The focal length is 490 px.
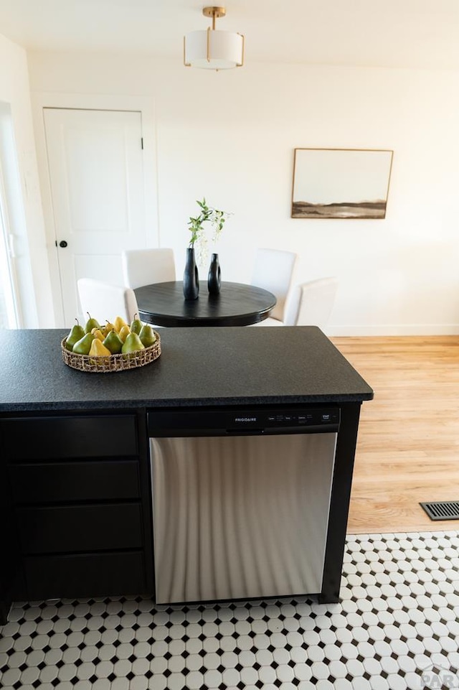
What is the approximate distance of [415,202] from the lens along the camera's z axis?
184 inches

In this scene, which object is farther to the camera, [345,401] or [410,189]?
[410,189]

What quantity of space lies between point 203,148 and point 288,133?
30.5 inches

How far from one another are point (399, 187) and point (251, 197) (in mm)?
1423

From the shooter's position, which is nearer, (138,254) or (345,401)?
(345,401)

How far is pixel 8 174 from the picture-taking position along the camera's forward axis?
376 cm

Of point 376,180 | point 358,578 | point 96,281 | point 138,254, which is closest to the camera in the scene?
point 358,578

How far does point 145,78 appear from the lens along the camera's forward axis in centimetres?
407

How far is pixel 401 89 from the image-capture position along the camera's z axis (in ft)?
14.3

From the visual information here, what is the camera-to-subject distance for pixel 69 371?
1.71 meters

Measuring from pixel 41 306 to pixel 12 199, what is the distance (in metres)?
0.91

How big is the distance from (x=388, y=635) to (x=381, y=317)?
3651 millimetres

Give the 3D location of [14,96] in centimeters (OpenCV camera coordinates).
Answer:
(-162, -187, 367)

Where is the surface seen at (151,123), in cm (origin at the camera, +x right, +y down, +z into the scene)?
(-67, -190, 418)

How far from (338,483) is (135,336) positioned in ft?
2.88

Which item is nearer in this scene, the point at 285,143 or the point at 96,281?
the point at 96,281

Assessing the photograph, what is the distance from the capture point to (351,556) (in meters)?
2.14

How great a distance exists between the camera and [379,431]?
3.16 meters

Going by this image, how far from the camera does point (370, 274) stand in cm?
486

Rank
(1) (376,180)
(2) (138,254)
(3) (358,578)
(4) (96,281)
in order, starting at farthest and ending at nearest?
(1) (376,180) → (2) (138,254) → (4) (96,281) → (3) (358,578)

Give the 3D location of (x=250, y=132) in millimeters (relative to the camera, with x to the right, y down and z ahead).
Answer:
(187, -1875, 4312)

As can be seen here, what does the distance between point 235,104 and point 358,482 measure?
10.8 ft

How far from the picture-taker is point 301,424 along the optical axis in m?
1.57
